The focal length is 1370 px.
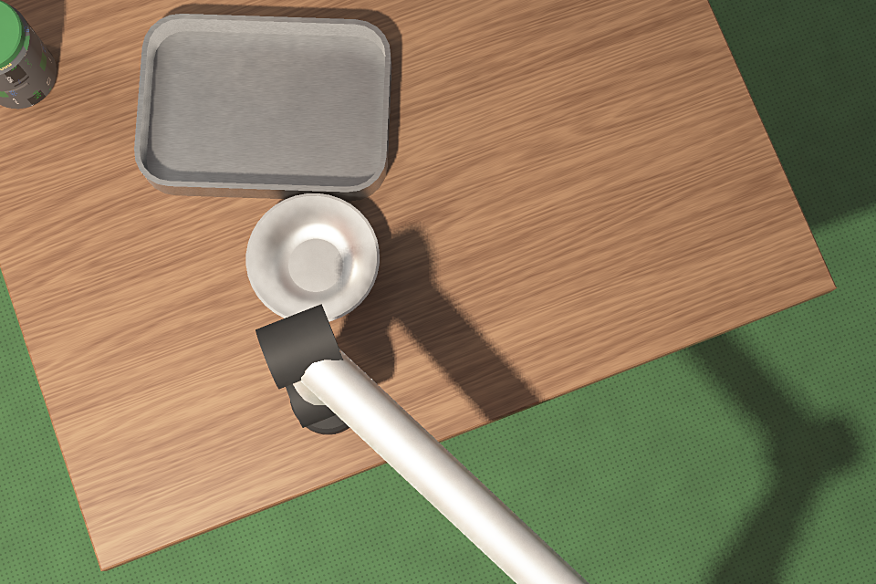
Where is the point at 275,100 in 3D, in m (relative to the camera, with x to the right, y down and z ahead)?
(-0.192, -0.226, 1.619)

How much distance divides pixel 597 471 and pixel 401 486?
0.318 meters

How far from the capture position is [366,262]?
1564 millimetres

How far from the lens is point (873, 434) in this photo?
2.239 metres

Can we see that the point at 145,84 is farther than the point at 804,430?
No

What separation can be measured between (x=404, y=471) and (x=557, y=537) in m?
0.952

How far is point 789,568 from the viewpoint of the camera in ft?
7.212

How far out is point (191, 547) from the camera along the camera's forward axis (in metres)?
2.202

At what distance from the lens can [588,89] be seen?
1.625 m

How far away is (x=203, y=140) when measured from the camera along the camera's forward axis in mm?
1609

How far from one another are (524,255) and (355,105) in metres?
0.268

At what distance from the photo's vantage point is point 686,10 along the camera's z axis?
1644 mm

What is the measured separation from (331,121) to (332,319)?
24.6 centimetres

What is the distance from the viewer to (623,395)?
2.250 m

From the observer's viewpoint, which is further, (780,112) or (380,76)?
(780,112)

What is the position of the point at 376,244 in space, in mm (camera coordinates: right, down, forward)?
(-69, -54, 1546)

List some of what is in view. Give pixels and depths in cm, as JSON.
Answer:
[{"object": "bowl", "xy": [312, 256], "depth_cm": 158.2}]
